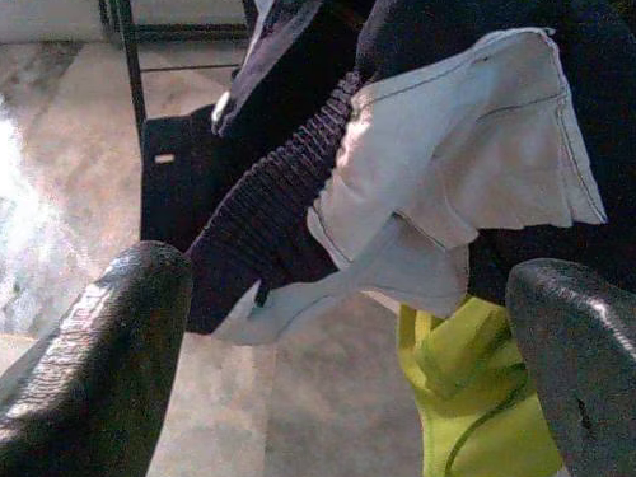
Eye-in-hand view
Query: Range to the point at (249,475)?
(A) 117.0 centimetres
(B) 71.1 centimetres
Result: B
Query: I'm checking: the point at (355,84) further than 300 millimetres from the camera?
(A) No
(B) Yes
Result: A
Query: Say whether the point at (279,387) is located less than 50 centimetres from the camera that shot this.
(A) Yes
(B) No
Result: B
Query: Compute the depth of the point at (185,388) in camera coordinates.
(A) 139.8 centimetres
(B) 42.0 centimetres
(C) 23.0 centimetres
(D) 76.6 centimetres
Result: D
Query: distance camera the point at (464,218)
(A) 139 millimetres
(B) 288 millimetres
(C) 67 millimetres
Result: B
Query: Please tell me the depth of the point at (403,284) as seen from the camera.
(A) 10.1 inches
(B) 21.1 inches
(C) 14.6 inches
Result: C
